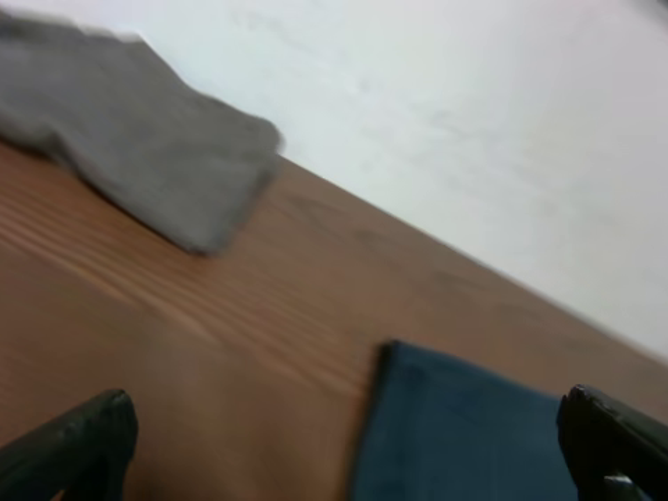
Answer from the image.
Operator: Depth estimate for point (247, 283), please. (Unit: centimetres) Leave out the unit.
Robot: 37.7
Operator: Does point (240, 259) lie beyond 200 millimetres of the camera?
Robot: Yes.
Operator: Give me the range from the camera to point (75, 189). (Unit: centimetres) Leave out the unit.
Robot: 36.5
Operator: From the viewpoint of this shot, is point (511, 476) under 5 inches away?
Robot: No.
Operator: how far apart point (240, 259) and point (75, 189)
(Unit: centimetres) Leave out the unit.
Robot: 14.0
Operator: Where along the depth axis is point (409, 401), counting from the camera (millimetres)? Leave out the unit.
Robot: 345
